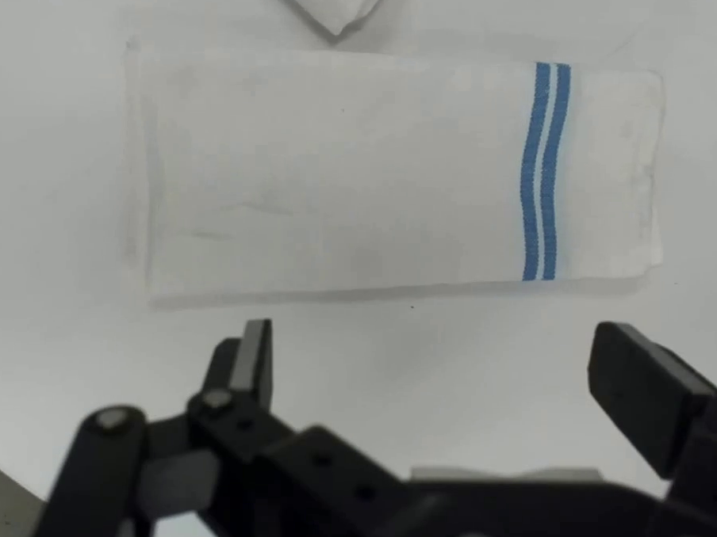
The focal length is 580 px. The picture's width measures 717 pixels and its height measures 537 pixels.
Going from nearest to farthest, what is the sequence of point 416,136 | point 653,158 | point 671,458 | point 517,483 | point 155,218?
point 517,483 → point 671,458 → point 155,218 → point 416,136 → point 653,158

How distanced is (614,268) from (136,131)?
31.5 cm

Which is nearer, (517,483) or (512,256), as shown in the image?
(517,483)

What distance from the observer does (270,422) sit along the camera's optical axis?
10.8 cm

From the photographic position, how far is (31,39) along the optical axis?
28.4 centimetres

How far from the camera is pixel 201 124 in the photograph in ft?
1.05

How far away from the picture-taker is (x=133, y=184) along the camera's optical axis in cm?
31.3

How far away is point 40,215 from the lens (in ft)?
0.98

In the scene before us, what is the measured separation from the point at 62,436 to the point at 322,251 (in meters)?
0.19

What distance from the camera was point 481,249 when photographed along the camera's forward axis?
373 millimetres

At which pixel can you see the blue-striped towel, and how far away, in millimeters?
(398, 172), 355 millimeters

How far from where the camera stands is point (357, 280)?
363 mm

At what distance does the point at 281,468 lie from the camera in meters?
0.09

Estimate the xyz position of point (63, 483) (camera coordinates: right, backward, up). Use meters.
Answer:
(-0.046, -0.088, -0.034)

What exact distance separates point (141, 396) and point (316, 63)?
0.718 feet

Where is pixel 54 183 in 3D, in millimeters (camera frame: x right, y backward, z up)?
(-161, -300, 45)

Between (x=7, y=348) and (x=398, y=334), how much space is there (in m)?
0.23

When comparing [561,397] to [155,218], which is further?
[561,397]
